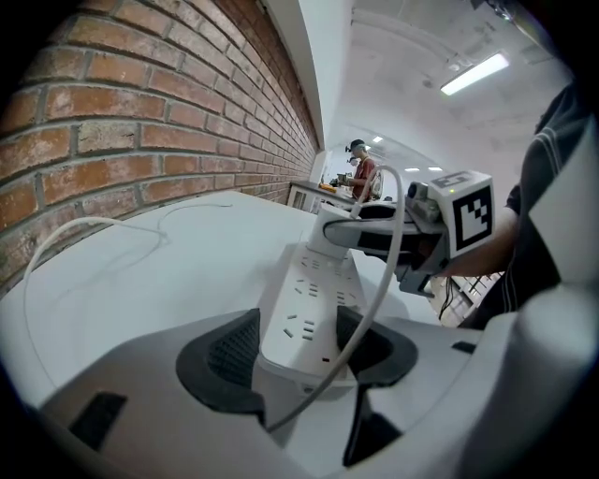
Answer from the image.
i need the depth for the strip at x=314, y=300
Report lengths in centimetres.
10.8
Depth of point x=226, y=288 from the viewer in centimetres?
14.5
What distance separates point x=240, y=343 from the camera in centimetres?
6.2
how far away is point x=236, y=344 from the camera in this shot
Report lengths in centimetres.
5.9
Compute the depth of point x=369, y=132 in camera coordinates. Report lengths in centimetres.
231.5
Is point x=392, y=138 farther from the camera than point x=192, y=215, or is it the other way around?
point x=392, y=138
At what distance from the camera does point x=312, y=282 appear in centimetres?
12.1
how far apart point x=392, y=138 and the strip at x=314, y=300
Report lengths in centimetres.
349.8
